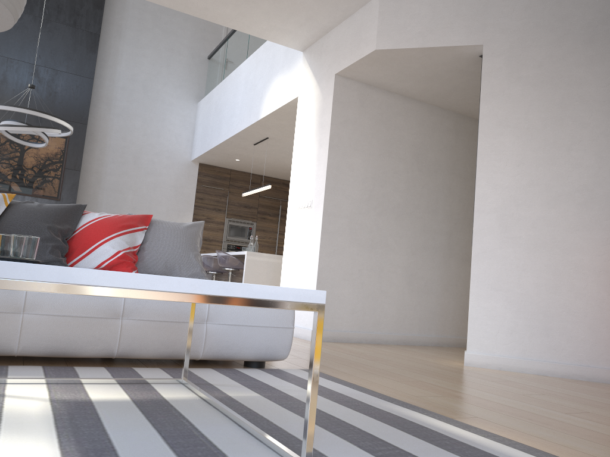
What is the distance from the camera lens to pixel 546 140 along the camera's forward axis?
3.95 m

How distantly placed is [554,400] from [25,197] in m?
7.43

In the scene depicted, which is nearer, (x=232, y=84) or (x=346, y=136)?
(x=346, y=136)

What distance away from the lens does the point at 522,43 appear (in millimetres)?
4099

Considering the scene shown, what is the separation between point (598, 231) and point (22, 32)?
26.3 ft

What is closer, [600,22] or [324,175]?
[600,22]

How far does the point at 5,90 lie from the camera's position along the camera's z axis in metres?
7.65

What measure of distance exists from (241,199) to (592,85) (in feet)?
21.7

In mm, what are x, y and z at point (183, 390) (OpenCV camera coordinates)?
(-475, 632, 2058)

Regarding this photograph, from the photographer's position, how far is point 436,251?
18.0 feet

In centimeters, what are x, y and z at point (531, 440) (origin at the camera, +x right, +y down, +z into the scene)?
(79, 73, 183)

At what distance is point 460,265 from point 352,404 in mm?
3855

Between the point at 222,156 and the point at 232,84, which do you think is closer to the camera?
the point at 232,84

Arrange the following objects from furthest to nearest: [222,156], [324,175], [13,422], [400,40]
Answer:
[222,156] > [324,175] > [400,40] > [13,422]

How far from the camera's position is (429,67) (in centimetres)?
468

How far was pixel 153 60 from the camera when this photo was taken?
9.02 meters

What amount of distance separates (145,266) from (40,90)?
6.00m

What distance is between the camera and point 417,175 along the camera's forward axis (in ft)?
17.8

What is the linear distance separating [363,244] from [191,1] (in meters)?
2.78

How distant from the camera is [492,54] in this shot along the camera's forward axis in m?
4.15

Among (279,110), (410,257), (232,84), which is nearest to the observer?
(410,257)

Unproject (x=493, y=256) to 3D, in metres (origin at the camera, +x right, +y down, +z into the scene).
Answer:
(1.41, 0.21, 3.94)

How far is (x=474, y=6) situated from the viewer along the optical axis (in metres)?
4.25
